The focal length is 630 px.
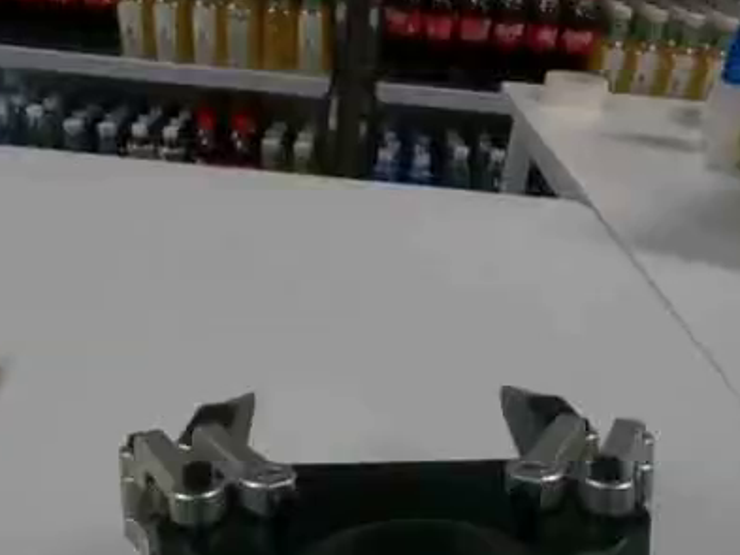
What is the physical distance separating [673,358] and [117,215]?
41.3 centimetres

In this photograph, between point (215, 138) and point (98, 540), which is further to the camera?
point (215, 138)

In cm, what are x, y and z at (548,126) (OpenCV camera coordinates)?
(25.2, -21.2, 87.9)

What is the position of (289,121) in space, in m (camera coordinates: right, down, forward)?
(-0.191, -0.367, 1.467)

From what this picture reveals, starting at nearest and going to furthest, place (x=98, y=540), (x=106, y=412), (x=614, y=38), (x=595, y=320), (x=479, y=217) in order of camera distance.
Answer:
(x=98, y=540), (x=106, y=412), (x=595, y=320), (x=479, y=217), (x=614, y=38)

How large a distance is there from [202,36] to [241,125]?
0.637 feet

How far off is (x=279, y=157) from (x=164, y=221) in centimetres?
91.9

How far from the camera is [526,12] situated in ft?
4.094

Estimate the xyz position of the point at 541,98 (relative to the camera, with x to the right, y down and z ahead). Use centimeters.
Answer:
(28.1, -29.3, 102.3)

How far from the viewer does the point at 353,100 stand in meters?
1.228

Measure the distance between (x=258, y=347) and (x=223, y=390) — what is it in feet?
0.138

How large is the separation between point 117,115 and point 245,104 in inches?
11.34

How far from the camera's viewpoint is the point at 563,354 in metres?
0.385

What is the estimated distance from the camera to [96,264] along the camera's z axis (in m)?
0.420

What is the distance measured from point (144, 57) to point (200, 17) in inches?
5.78

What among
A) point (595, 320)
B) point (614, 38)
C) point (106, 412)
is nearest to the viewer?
point (106, 412)

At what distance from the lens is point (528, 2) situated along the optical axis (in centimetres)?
124.4

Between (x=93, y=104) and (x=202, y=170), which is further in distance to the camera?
(x=93, y=104)

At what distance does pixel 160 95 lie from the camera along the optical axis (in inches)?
59.57

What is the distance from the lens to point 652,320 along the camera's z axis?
433 mm

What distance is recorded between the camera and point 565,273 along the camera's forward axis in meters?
0.481

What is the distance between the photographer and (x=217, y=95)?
1450 millimetres
